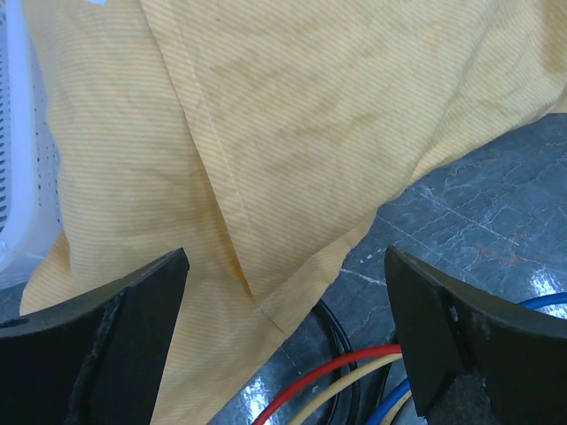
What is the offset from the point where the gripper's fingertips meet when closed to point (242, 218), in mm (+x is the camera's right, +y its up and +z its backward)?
(-20, 17, -12)

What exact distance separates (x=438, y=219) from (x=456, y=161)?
0.191 ft

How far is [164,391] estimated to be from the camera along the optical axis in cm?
19.7

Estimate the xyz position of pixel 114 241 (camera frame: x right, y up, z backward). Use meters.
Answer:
(-0.083, -0.013, -0.164)

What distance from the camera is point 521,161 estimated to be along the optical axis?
29.6cm

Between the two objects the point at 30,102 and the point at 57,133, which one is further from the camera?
the point at 30,102

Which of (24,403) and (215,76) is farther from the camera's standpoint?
(215,76)

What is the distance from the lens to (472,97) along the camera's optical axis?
197 millimetres

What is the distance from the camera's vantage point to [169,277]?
0.411 ft

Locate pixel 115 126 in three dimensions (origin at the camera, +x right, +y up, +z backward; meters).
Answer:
(-0.076, 0.039, -0.152)

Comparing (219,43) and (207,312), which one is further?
(207,312)

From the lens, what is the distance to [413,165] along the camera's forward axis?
0.594ft

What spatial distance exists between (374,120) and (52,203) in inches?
6.88

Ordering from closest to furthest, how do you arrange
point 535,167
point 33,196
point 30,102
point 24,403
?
1. point 24,403
2. point 33,196
3. point 30,102
4. point 535,167

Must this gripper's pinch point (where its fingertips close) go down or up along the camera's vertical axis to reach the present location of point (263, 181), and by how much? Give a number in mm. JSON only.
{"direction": "up", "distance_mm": 34}

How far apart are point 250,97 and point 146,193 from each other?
0.211ft

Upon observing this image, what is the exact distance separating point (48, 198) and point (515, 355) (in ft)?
0.694

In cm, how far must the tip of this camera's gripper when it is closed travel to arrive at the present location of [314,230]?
3.2

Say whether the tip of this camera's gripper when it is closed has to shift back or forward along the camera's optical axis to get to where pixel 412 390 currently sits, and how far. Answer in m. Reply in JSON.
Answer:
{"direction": "back", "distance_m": 0.034}

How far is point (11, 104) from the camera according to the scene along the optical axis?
0.201 meters

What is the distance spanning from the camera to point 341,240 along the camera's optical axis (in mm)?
227

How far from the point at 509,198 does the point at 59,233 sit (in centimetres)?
32.7

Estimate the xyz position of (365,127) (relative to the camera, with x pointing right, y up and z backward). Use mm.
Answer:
(38, 42, -170)

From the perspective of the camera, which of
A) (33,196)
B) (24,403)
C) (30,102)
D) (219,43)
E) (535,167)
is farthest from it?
(535,167)

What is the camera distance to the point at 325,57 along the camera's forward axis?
0.523 feet

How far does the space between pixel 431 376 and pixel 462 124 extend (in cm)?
15.4

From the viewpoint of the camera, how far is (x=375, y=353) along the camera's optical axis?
0.730 ft
